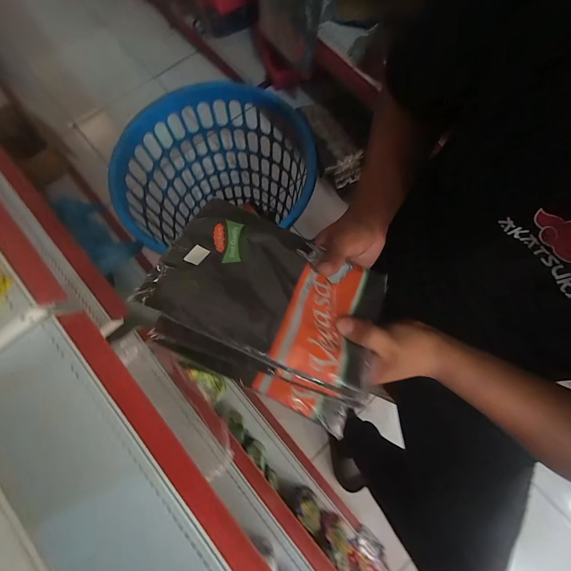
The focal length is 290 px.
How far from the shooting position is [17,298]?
1.274ft

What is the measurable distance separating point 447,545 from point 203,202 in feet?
3.397

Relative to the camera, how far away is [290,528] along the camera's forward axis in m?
0.607

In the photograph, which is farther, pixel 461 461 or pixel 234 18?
pixel 234 18

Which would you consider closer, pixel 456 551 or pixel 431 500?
pixel 456 551

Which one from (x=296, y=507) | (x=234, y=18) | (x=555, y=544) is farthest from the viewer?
(x=234, y=18)

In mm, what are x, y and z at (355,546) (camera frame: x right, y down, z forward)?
(188, 704, 792)

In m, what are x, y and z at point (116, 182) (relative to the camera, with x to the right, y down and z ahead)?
(-0.357, -0.218, 0.621)

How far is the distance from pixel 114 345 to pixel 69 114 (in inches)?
49.87

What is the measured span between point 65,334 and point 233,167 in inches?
26.43

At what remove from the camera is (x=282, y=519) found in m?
0.609

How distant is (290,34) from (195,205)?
0.541 metres

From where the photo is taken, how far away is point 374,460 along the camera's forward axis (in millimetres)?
700

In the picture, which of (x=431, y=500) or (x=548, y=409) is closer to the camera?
(x=548, y=409)

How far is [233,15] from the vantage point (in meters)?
1.159

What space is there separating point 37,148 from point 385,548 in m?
1.594

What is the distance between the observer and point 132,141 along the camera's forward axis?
64.4cm

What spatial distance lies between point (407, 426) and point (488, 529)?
0.740 ft

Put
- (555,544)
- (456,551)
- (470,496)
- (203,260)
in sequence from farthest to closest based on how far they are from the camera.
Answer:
(555,544) → (470,496) → (456,551) → (203,260)

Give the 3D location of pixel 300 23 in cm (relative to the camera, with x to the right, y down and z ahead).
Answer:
(3.7, -68.0, 75.9)

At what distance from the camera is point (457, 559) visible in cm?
52.2

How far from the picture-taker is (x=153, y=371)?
60.9cm

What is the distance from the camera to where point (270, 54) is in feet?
3.541
